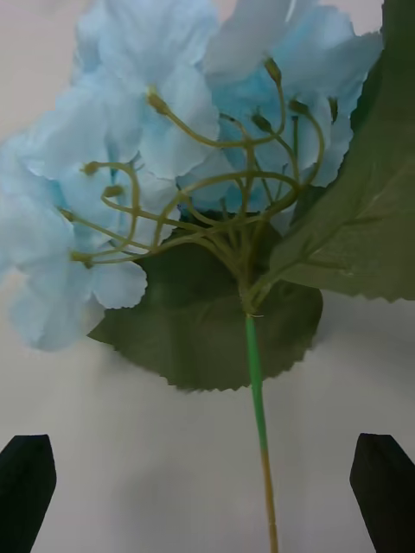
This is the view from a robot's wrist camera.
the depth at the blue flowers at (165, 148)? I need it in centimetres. approx. 11.3 centimetres
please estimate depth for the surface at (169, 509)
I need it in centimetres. approx. 13.8 centimetres
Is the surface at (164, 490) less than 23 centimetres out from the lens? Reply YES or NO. YES
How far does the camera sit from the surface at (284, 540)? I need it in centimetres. approx. 13.1 centimetres
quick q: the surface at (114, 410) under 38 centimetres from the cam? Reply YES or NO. YES
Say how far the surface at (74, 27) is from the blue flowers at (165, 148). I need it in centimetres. approx. 20.7 centimetres
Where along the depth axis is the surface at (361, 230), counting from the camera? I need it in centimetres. approx. 10.8 centimetres
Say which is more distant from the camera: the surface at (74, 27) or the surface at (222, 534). the surface at (74, 27)
